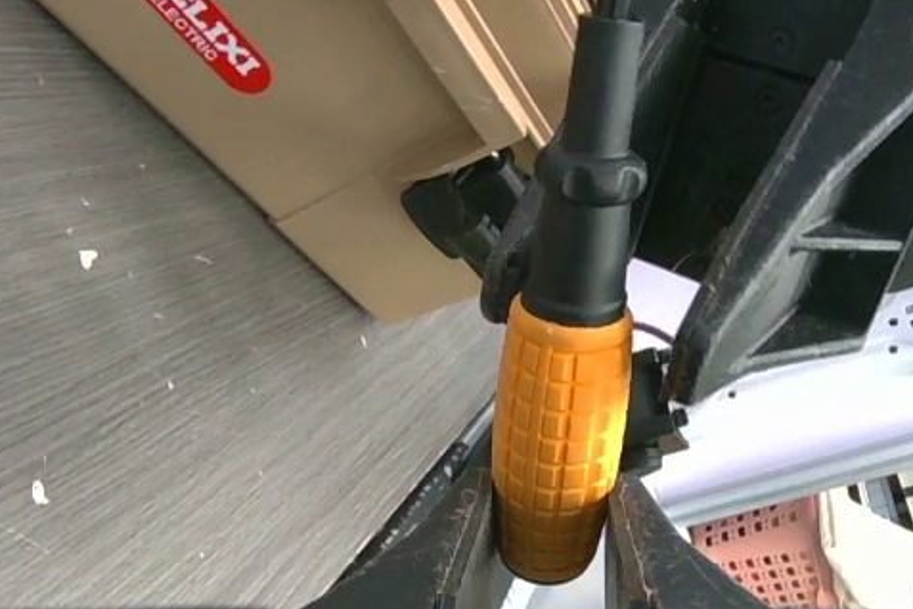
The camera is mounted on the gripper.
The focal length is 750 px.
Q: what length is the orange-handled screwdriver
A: 9.1 centimeters.
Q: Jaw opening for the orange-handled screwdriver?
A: 1.6 centimeters.
